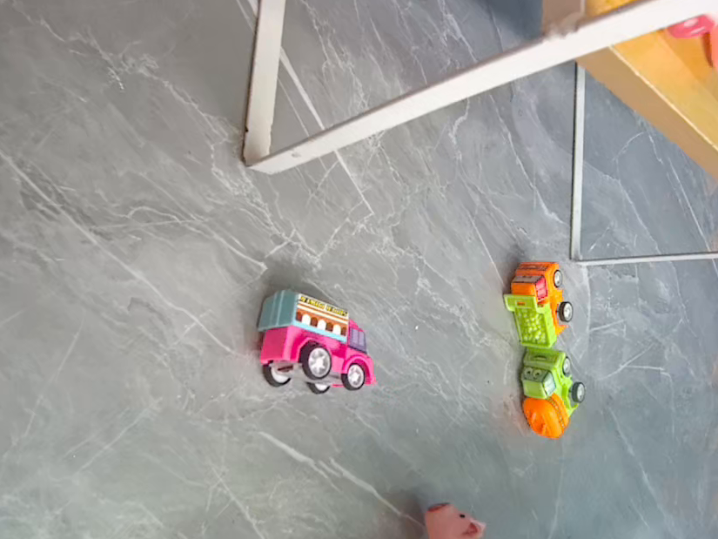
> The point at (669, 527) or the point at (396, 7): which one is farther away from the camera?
point at (669, 527)
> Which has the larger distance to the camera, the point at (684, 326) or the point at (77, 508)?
point at (684, 326)
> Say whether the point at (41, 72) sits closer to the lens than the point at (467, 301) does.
yes
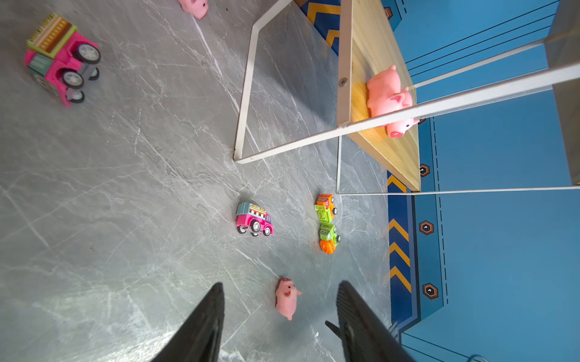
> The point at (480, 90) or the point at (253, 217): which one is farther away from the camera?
point at (253, 217)
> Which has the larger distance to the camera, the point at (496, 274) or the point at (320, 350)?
point at (496, 274)
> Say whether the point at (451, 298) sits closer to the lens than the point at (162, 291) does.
no
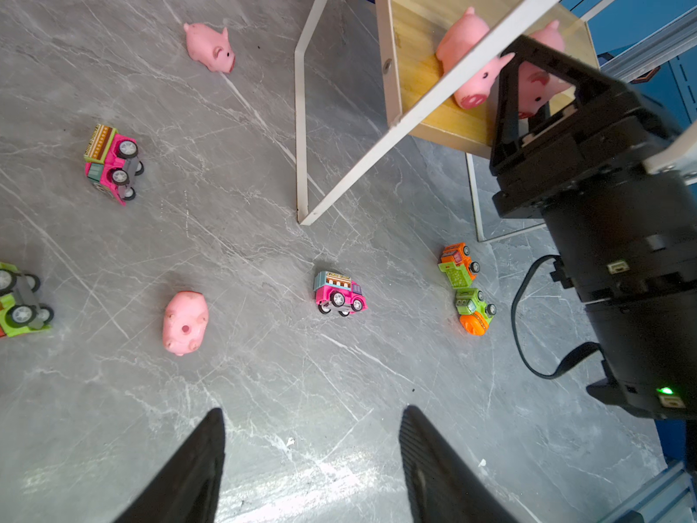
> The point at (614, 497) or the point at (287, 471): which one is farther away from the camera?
point at (614, 497)
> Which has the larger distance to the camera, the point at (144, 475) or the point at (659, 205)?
point at (144, 475)
